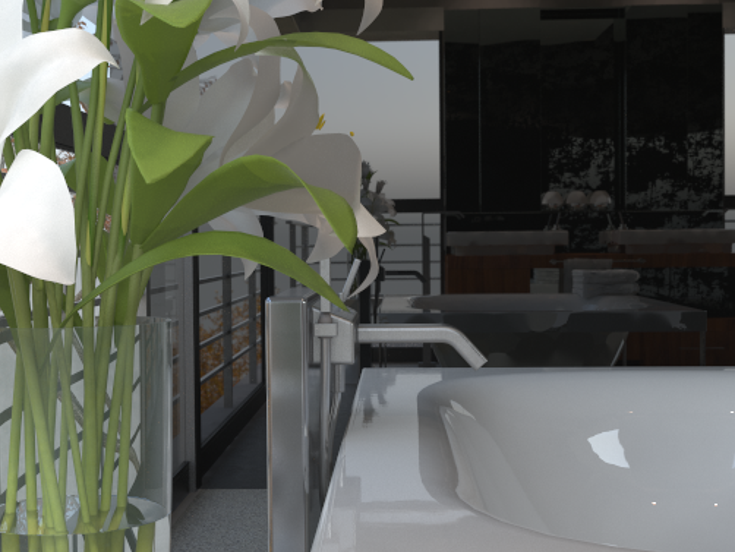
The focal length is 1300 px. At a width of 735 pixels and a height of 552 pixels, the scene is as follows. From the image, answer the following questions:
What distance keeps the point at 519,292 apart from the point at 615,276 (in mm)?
307

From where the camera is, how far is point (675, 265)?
163 inches

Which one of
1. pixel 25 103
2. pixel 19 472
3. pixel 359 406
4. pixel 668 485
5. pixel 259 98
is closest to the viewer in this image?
pixel 25 103

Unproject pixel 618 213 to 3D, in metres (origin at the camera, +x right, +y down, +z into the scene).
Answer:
(0.79, -0.20, 4.14)

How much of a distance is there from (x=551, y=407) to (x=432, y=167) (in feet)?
5.04

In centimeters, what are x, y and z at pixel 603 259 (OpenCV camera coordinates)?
(75, -5, 414)

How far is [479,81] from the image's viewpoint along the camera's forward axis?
13.6ft

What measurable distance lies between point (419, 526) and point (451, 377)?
1470mm

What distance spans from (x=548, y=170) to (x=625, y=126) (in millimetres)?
278

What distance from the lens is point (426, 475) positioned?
1612 mm

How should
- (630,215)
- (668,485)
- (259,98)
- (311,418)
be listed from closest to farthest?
(259,98) < (311,418) < (668,485) < (630,215)

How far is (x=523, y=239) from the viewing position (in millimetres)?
4149

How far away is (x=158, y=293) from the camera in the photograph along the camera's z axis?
6023 mm

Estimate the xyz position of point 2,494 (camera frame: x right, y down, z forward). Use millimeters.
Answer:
(-234, 140, 822)

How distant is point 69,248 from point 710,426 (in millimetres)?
2310

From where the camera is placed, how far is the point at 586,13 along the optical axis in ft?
13.5

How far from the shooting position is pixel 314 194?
0.76 m

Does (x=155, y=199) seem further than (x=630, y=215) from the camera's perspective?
No

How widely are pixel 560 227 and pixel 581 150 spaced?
25 centimetres

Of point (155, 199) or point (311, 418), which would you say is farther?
point (311, 418)

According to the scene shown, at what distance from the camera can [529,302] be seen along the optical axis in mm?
4156

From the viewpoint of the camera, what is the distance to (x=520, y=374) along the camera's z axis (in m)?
2.84

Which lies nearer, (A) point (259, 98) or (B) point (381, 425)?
(A) point (259, 98)
